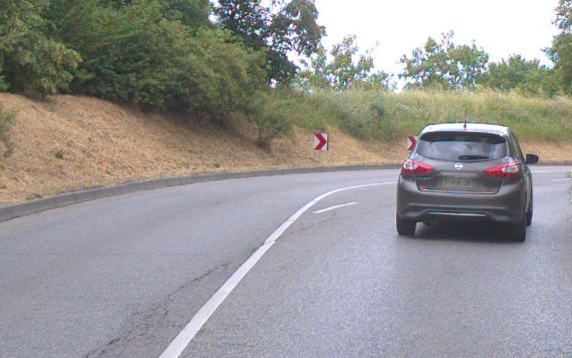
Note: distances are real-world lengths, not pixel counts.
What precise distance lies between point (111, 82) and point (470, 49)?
49.7m

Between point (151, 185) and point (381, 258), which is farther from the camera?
point (151, 185)

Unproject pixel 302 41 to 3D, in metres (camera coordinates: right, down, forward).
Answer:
(0.63, -5.08, 44.71)

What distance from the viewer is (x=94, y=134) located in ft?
92.9

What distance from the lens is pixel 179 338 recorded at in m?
8.11

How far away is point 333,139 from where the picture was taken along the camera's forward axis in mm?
42845

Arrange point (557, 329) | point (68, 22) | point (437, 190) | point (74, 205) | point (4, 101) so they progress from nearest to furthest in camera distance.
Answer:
point (557, 329), point (437, 190), point (74, 205), point (4, 101), point (68, 22)

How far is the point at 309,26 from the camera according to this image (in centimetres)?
4502

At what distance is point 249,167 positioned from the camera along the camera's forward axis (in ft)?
104

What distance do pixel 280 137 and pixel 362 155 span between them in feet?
20.3

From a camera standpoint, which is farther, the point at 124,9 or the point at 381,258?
the point at 124,9

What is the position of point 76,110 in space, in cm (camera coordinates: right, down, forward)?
(-522, -164, 2955)

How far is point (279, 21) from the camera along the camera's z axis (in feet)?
147

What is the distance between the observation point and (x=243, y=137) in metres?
37.3

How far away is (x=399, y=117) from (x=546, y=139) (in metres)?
9.75

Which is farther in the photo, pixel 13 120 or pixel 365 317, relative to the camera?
pixel 13 120

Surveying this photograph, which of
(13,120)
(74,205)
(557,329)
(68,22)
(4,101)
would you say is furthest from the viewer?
(68,22)

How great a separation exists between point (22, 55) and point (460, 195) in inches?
645

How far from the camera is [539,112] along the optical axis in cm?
5637

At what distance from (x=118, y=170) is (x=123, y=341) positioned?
18827 mm

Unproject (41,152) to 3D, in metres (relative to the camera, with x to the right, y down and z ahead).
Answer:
(-5.03, -0.54, 24.45)

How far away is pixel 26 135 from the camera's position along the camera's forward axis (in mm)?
24979

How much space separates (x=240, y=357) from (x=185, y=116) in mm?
28326
